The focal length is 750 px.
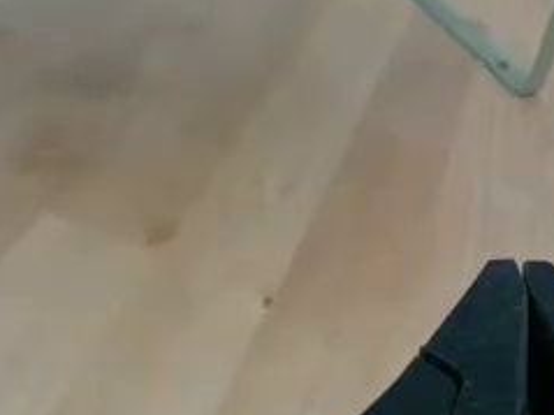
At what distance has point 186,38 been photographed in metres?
0.399

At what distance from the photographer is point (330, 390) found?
0.878 feet

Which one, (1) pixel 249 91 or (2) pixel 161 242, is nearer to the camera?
(2) pixel 161 242

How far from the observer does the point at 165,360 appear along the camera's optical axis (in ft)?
0.887

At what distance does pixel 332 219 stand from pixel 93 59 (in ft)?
0.469

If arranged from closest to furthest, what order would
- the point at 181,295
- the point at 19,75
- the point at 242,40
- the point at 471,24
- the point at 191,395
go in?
the point at 191,395, the point at 181,295, the point at 19,75, the point at 242,40, the point at 471,24

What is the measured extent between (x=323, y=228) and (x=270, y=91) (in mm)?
90

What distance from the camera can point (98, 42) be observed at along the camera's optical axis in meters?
0.387

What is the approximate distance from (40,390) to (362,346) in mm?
106

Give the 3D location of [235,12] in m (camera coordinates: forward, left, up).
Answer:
(0.423, 0.021, 0.108)

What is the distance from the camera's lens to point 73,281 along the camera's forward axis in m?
0.289

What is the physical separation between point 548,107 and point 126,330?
25.7 cm

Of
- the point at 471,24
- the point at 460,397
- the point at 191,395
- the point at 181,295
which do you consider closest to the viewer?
the point at 460,397

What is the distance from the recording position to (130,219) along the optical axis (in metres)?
0.312

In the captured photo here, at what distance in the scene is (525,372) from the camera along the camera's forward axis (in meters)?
0.074

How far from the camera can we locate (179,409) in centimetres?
25.8

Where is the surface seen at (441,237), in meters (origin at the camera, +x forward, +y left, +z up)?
(0.324, -0.072, -0.013)

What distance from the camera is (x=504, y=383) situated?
2.66 inches

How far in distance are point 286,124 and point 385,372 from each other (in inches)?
5.39

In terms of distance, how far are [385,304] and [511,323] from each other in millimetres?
217

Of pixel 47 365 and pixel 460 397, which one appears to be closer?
pixel 460 397

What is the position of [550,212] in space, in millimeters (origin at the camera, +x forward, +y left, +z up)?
(345, -131, -3)

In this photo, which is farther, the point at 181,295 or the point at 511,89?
the point at 511,89
